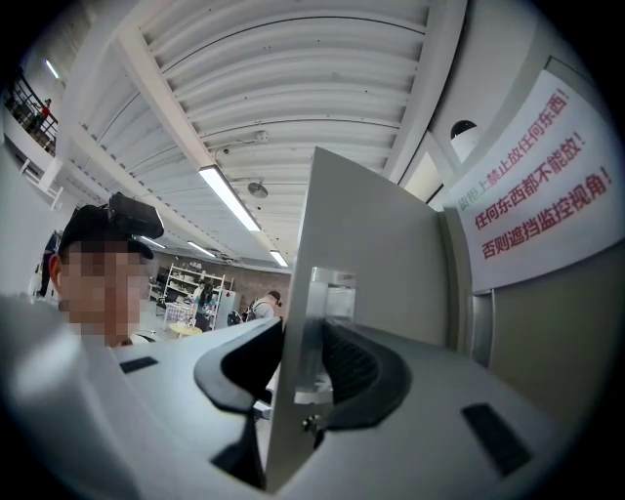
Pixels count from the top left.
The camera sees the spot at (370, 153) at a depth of 1174 mm.
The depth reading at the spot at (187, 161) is 1383 mm.
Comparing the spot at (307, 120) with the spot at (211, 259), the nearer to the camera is the spot at (307, 120).
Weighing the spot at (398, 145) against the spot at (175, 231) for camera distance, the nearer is the spot at (398, 145).
